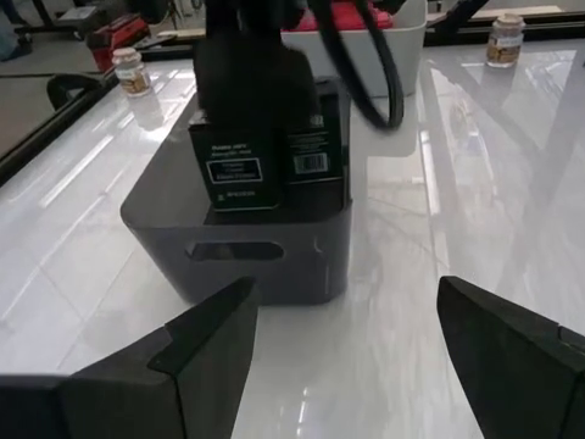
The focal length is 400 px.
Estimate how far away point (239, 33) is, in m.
0.195
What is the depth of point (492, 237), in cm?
30.3
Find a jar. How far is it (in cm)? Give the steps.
Pixel: (506, 38)
Opposite edges: (490, 37), (521, 44)
Size in pixels = sqrt((521 - 490)**2 + (44 - 37)**2) = 32 px
Physical size ~ 4.0 cm
Depth = focal length * physical size / size in pixels = 400 * 4.0 / 32 = 50.0 cm
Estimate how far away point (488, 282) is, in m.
0.272
